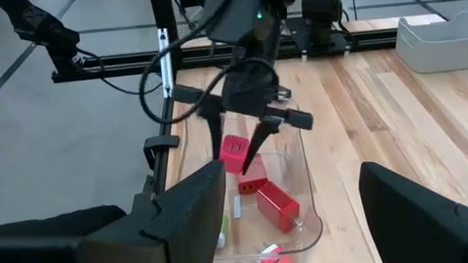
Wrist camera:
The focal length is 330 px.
### Is the red charger block at [279, 208] thinner than 13 cm in width?
Yes.

### Using the wrist camera's axes, express the position of the white bin at [451, 45] relative to the red charger block at [279, 208] as left/right, up/down and forward/back distances.
Right by 38.7 cm, up by 27.4 cm, forward by 27.4 cm.

